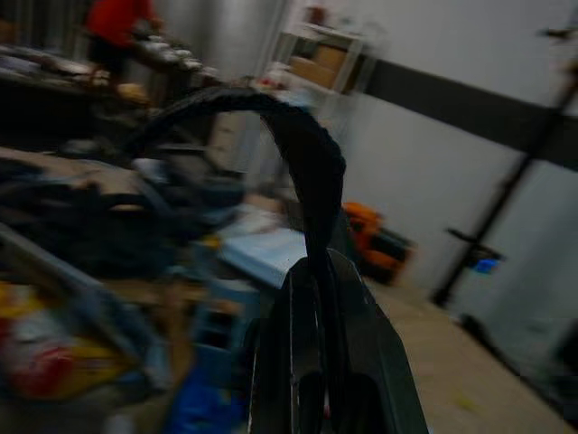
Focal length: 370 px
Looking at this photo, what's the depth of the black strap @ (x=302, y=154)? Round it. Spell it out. Seven centimetres.
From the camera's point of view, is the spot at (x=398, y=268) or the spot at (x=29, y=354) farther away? The spot at (x=398, y=268).
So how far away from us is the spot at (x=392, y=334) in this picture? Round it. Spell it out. Seven centimetres.
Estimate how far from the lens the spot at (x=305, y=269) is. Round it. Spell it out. Nine centimetres.
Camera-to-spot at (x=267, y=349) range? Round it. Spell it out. Seven centimetres.
